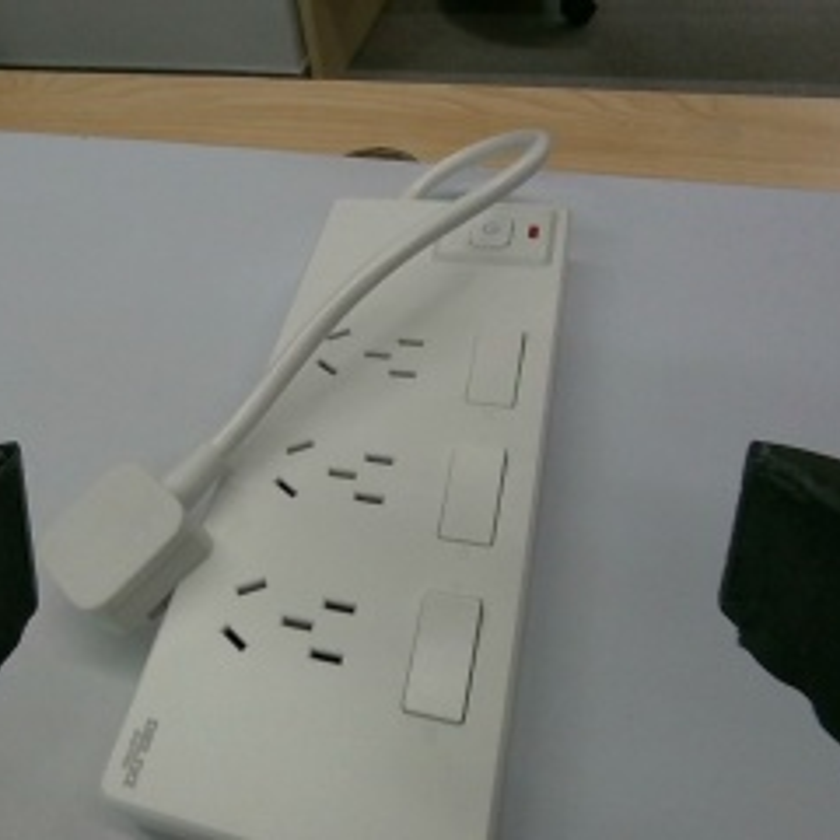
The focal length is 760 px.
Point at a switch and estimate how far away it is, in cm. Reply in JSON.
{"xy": [439, 691], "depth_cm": 16.9}
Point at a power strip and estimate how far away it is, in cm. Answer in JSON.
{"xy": [313, 726], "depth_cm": 17.0}
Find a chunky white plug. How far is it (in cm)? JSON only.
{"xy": [124, 547], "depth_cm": 19.0}
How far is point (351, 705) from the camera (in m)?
0.17
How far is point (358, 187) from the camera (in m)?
0.33
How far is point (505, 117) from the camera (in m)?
0.38
